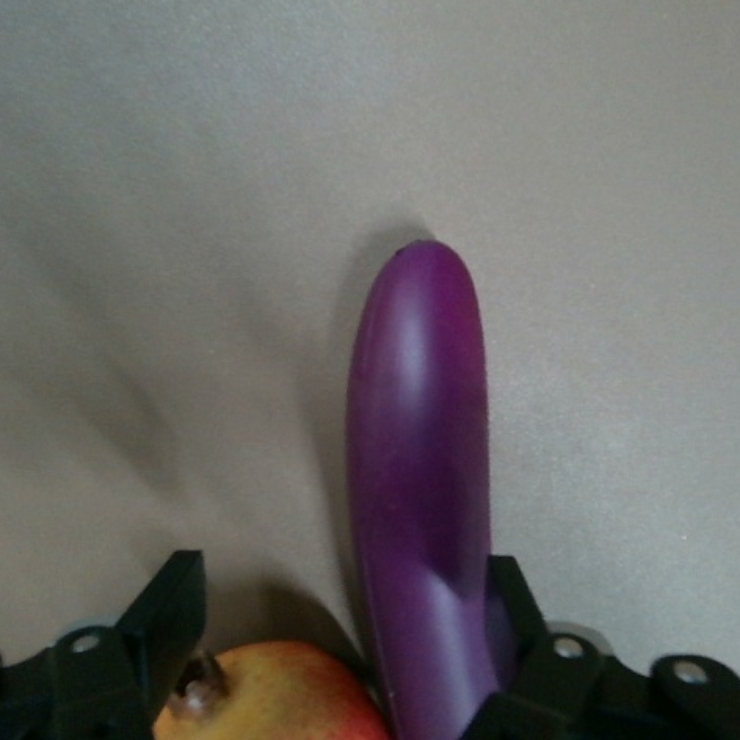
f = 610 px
Taking image rows numbered from the bottom, is the row of the apple near x=276, y=696 minus the row of the eggplant near x=417, y=458 positive or negative? negative
With a barrier placed midway between the apple near x=276, y=696 and the eggplant near x=417, y=458, which side of it in the image, left or right, would the arm reach to grab the eggplant near x=417, y=458? right
If a cloth is pulled across the picture starting from the right edge, which gets covered first: the eggplant near x=417, y=458 or the apple near x=276, y=696? the eggplant
